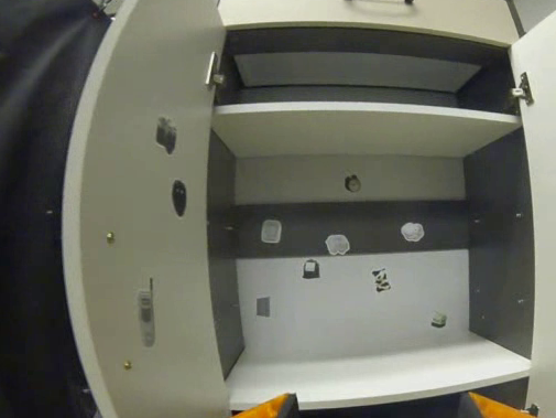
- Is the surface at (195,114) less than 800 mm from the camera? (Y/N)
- Y
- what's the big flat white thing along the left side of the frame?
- It's an open white door with a few sticker-like cutouts on it.
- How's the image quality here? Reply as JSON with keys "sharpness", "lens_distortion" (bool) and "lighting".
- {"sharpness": "somewhat soft", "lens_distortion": true, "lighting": "moderate, with no strong glare"}
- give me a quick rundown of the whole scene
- A white cabinet with dark inner sides stands open, with shelves inside and no objects clearly standing on them. Small grey and black sticker-like cutouts are scattered over the back panel and the left door. Two orange and black gripper tips show at the bottom edge, and there's dark material at the far left.
